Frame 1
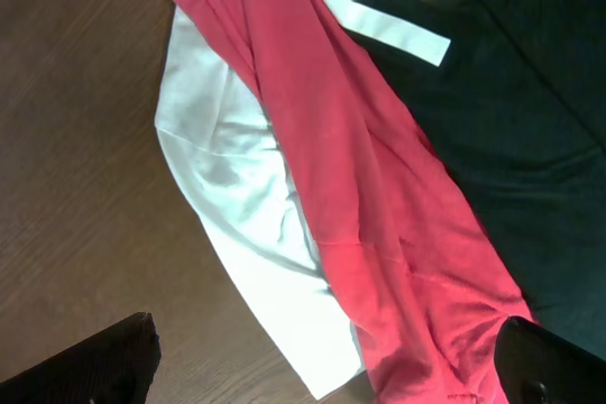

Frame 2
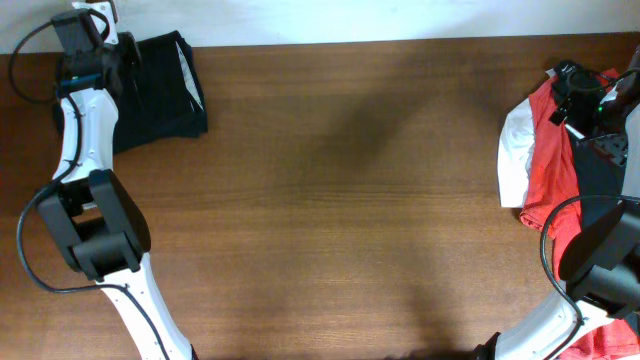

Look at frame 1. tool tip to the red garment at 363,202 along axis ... 126 mm
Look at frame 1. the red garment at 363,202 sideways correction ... 21 mm to the right
